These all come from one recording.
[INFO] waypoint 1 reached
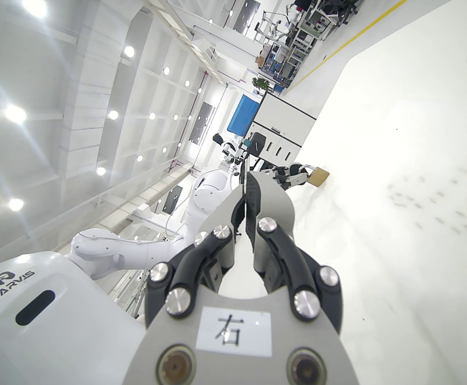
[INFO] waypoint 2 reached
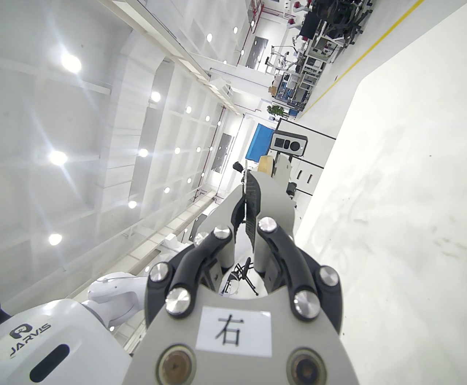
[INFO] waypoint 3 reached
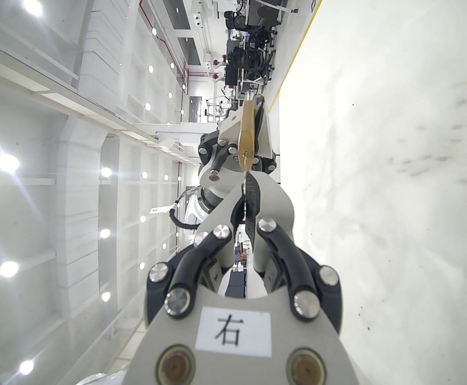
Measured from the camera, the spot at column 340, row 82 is 247 millimeters away.
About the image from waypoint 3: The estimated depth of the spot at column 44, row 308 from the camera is 2378 millimeters.
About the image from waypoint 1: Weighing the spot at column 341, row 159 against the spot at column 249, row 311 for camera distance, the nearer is the spot at column 249, row 311.
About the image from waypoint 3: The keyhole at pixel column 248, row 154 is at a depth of 136 millimeters.
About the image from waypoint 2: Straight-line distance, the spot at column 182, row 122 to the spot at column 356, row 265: 4872 millimeters.
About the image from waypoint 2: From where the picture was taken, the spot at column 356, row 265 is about 279 millimeters away.
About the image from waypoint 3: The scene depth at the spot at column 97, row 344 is 3022 millimeters.
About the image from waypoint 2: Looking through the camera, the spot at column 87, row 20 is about 2153 millimeters away.
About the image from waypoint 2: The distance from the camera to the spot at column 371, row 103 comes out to 395 millimeters.
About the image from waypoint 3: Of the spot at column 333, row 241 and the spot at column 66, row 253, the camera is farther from the spot at column 66, row 253.
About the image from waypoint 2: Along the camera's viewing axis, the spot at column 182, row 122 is 4607 millimeters out.
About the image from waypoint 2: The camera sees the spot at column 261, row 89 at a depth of 4604 millimeters.
